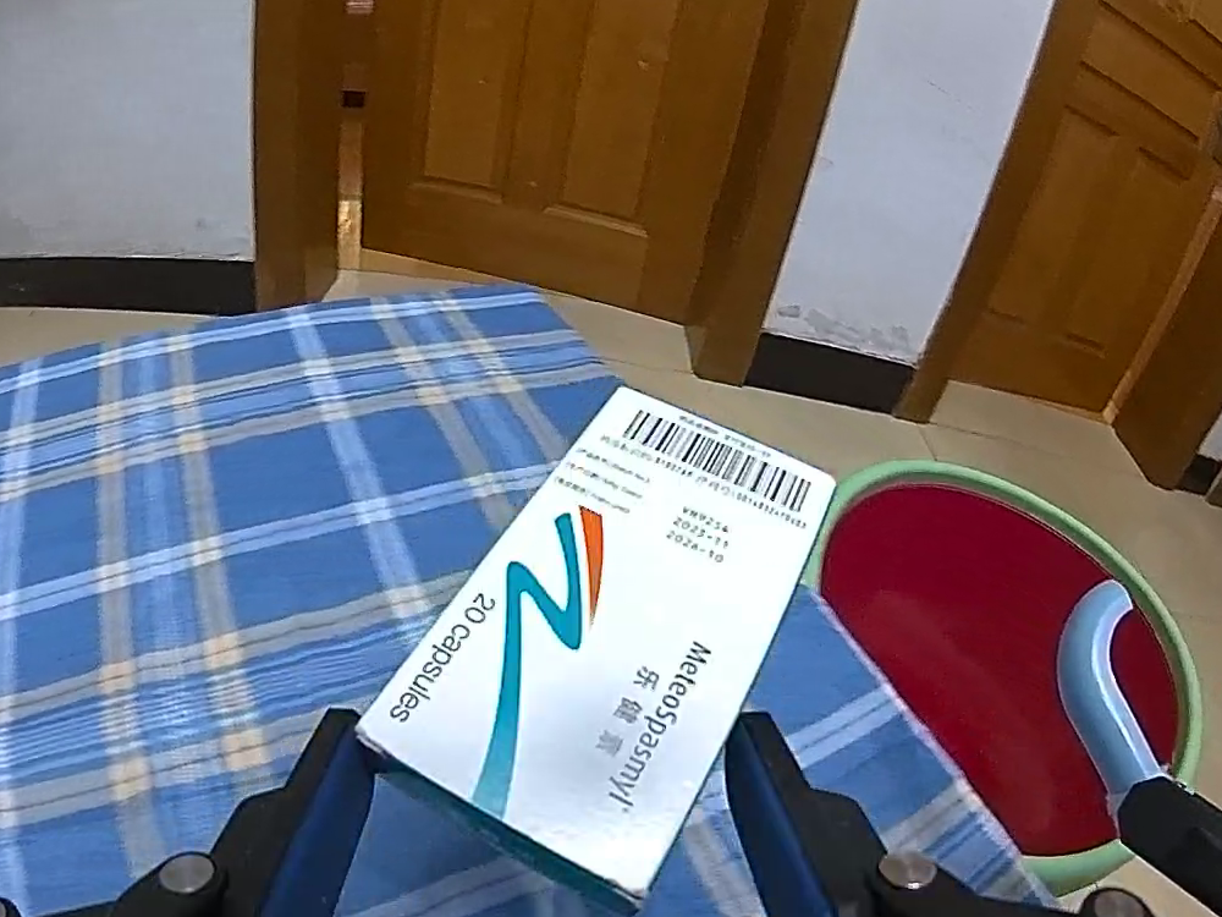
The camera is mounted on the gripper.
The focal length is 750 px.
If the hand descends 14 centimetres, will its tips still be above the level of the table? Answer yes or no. No.
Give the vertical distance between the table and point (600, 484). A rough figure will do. About 11 centimetres.
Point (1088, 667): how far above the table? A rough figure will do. About 9 centimetres.
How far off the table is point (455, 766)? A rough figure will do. About 10 centimetres.
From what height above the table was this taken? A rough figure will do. About 20 centimetres.
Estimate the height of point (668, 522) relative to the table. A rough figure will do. About 11 centimetres.
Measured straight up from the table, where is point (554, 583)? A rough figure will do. About 11 centimetres.
